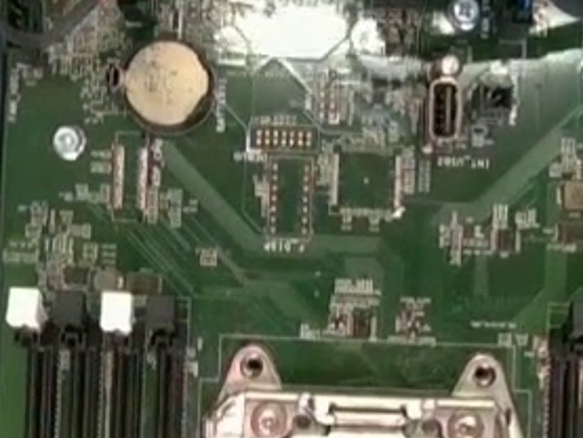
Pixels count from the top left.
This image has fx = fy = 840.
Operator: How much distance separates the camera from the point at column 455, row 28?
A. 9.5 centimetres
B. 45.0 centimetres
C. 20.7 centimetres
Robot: C
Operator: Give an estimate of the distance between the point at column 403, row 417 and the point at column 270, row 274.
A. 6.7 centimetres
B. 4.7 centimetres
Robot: B
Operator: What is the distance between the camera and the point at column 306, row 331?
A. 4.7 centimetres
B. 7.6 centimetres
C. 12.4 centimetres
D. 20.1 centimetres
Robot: D
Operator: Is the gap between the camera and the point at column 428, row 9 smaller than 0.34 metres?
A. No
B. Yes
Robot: B
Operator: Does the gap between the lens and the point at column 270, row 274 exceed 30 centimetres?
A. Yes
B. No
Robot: B
